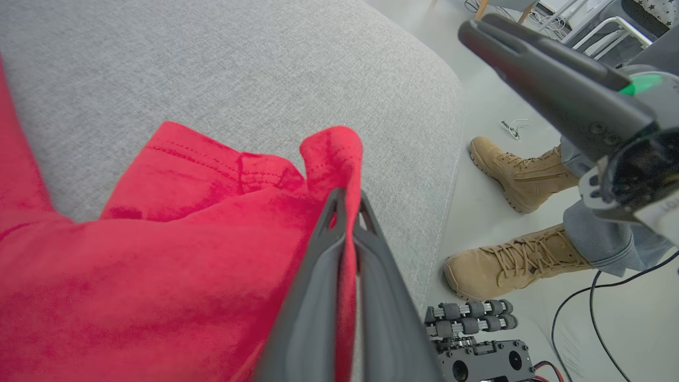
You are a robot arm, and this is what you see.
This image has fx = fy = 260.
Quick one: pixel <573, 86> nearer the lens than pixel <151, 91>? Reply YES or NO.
YES
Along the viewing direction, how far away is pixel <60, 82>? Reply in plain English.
Along the camera's viewing axis, pixel <60, 82> is 125 mm out.
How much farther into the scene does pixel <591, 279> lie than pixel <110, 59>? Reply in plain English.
Depth-wise, pixel <591, 279> exceeds pixel <110, 59> by 596 mm.
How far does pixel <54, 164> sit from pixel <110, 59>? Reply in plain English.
Measured point to point, pixel <110, 59> and pixel <54, 164> are 75 mm apart.
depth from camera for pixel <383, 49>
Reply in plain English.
Pixel <383, 49> appears at a camera distance of 284 mm.
